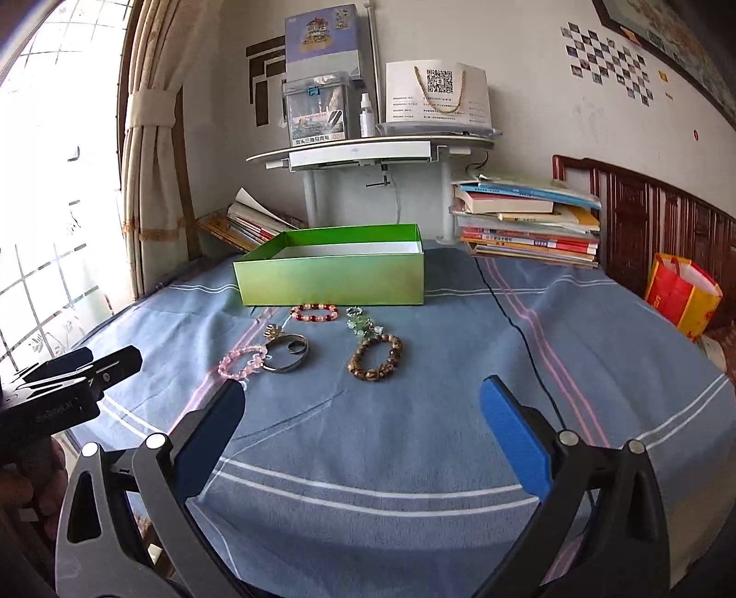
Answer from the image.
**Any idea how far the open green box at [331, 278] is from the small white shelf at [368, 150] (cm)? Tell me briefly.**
I'd say 22.7 cm.

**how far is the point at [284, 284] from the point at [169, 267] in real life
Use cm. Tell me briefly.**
Close to 39.6 cm.

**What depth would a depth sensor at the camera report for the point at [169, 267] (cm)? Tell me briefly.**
The point at [169, 267] sits about 56.2 cm away.

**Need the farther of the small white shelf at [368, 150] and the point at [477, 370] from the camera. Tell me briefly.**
Looks like the small white shelf at [368, 150].

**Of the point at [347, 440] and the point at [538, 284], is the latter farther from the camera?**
yes

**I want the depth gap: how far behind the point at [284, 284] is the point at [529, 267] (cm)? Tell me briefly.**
The point at [529, 267] is 6.8 cm farther back.

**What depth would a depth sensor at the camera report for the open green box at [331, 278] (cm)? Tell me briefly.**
It's roughly 37.7 cm from the lens.

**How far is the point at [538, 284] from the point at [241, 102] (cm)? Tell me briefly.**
Close to 90.1 cm.

